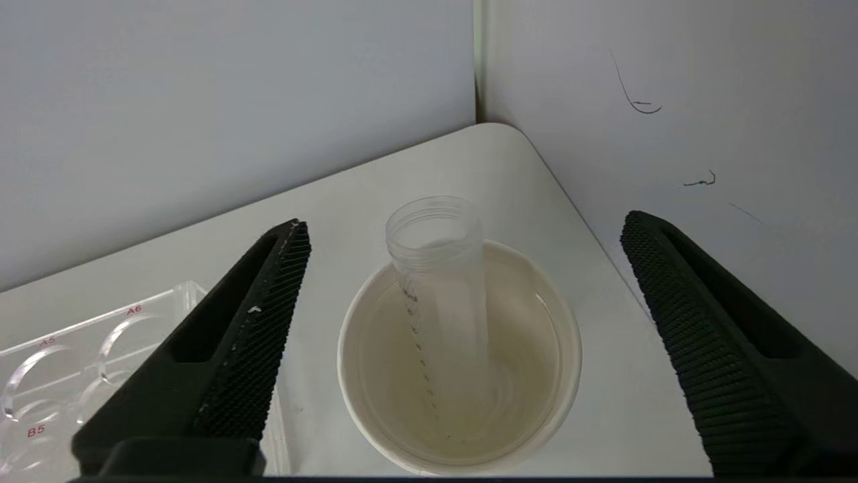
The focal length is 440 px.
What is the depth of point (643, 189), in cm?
19.1
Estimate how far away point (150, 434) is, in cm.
6.4
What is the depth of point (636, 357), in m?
0.220
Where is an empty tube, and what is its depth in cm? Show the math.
Pixel: (440, 295)
Endpoints: (410, 327), (485, 308)
Size in pixels = √((485 − 410)² + (327 − 308)²) = 77 px
Physical size ≈ 2.7 cm
Distance from the camera = focal length × physical size / size in pixels = 440 × 2.7 / 77 = 15.4 cm
